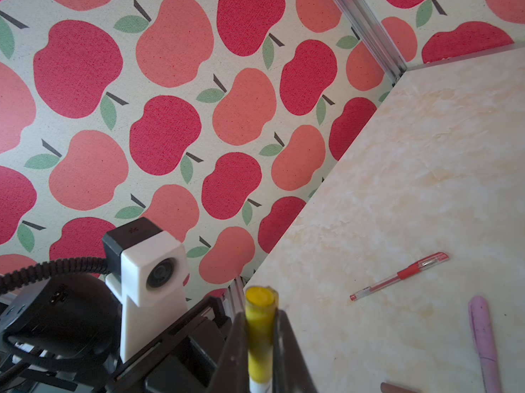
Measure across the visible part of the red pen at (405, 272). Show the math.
Actual size ≈ 15.1 cm
Opposite edges: (350, 297), (446, 254)
Size in pixels = √((446 − 350)² + (297 − 254)²) = 105 px
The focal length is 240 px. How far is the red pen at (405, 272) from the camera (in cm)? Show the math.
Depth = focal length × actual size / size in pixels = 240 × 15.1 / 105 = 34.5 cm
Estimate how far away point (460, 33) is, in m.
0.50
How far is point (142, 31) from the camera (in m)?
0.51
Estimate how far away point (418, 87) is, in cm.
55.8
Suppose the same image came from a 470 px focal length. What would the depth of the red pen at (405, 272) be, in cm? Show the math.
Depth = focal length × actual size / size in pixels = 470 × 15.1 / 105 = 67.6 cm
